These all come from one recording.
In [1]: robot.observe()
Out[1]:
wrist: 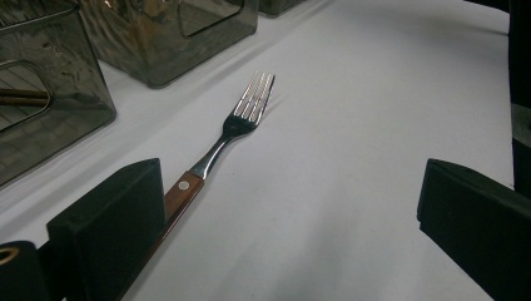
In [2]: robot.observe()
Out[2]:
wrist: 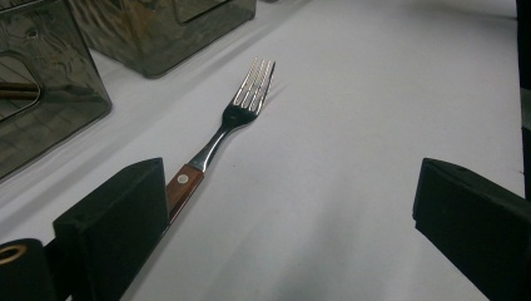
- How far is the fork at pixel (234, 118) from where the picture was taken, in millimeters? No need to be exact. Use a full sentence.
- The fork at pixel (234, 118) lies at roughly 192 mm from the camera.
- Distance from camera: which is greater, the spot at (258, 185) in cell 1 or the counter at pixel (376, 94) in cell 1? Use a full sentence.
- In terms of distance to the camera, between the spot at (258, 185) in cell 1 and the counter at pixel (376, 94) in cell 1 the larger belongs to the counter at pixel (376, 94) in cell 1.
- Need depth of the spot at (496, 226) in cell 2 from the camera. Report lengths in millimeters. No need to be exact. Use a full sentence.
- The camera is separated from the spot at (496, 226) in cell 2 by 62 mm.
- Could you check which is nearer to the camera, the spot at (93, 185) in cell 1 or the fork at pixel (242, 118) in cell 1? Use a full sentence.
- Between the spot at (93, 185) in cell 1 and the fork at pixel (242, 118) in cell 1, the one more in the foreground is the spot at (93, 185) in cell 1.
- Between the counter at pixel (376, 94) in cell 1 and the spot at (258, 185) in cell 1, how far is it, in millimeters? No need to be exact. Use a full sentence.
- A string stretched from the spot at (258, 185) in cell 1 to the counter at pixel (376, 94) in cell 1 would measure 152 mm.
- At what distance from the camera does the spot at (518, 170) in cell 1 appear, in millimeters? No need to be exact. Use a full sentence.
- The depth at the spot at (518, 170) in cell 1 is 201 mm.
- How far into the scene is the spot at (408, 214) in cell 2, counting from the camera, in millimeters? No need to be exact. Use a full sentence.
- From where the picture was taken, the spot at (408, 214) in cell 2 is about 156 mm away.
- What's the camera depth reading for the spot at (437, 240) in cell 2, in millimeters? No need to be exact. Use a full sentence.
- The spot at (437, 240) in cell 2 lies at roughly 79 mm from the camera.
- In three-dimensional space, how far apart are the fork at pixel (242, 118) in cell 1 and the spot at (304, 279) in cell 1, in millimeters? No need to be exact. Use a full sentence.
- The distance from the fork at pixel (242, 118) in cell 1 to the spot at (304, 279) in cell 1 is 120 mm.
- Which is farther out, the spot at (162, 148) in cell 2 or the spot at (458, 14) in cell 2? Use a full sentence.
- Comparing the spot at (458, 14) in cell 2 and the spot at (162, 148) in cell 2, the more distant object is the spot at (458, 14) in cell 2.
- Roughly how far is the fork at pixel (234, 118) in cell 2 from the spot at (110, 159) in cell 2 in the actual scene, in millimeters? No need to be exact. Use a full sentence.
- The segment joining the fork at pixel (234, 118) in cell 2 and the spot at (110, 159) in cell 2 has a length of 82 mm.
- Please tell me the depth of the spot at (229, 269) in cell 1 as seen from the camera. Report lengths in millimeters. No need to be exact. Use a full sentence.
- From where the picture was taken, the spot at (229, 269) in cell 1 is about 134 mm away.
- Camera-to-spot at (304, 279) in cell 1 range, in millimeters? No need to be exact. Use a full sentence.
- Looking through the camera, the spot at (304, 279) in cell 1 is about 134 mm away.
